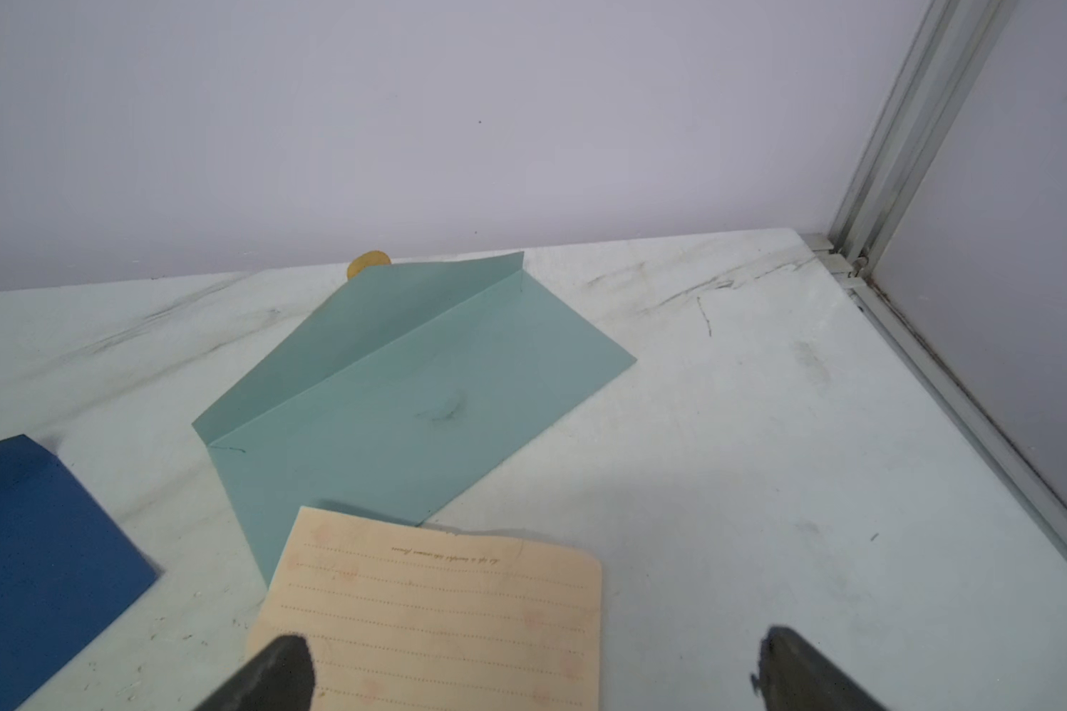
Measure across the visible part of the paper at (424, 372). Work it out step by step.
Real size ~ 22.2 cm
Edges: (236, 514), (540, 285)
Size in the image = sqrt((540 - 236)**2 + (514 - 285)**2) = 381 px
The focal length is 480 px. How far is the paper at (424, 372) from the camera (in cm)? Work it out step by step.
Distance from the camera = focal length * real size / size in the image = 480 * 22.2 / 381 = 28.0 cm
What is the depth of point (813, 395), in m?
0.28
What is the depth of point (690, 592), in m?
0.21
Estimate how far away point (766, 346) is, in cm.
30.1
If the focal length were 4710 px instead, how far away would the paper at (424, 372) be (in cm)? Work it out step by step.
Distance from the camera = focal length * real size / size in the image = 4710 * 22.2 / 381 = 274.4 cm
